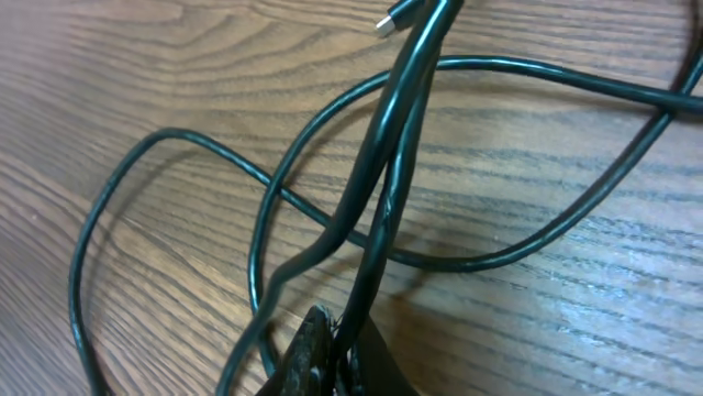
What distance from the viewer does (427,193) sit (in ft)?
0.43

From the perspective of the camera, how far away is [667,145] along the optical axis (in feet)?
0.36

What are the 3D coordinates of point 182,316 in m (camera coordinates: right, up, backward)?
(-0.071, -0.052, -0.153)

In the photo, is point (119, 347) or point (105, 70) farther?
point (105, 70)

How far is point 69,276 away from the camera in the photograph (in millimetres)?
176

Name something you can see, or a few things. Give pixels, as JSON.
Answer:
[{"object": "cables", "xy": [378, 188]}]

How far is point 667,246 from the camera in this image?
4.08 inches

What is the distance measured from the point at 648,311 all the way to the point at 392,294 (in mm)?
75

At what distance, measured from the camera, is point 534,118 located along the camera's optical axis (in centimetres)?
12.5

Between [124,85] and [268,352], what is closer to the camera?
[268,352]

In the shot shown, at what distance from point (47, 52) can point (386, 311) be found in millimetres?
288

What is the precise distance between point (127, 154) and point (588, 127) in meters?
0.21

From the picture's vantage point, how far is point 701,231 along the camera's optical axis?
0.10 metres

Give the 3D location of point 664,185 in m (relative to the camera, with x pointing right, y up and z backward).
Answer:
(0.096, 0.003, -0.108)

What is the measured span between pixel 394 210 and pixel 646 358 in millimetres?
91

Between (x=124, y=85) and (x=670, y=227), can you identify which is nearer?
(x=670, y=227)

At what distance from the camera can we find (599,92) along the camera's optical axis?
12.0cm

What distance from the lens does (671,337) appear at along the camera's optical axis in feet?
0.32
